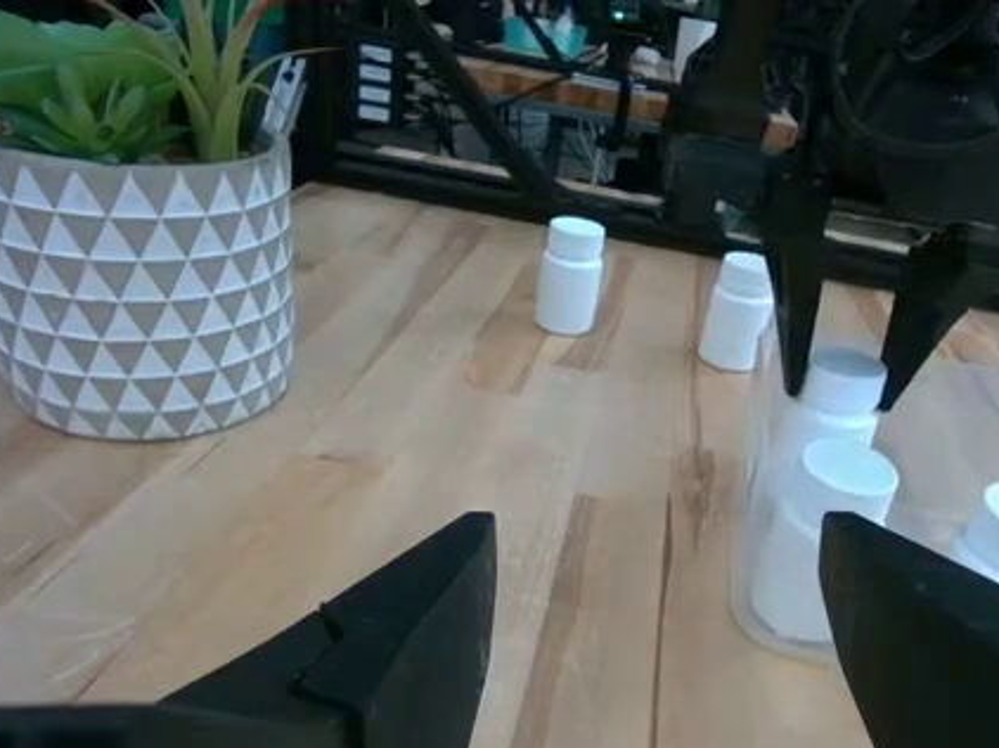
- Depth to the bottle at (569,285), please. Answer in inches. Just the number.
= 19.9
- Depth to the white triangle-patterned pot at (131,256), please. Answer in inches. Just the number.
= 11.9
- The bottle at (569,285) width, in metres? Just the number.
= 0.039
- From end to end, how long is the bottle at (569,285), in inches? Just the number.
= 3.1
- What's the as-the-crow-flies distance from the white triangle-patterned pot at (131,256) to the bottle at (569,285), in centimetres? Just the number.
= 26.2
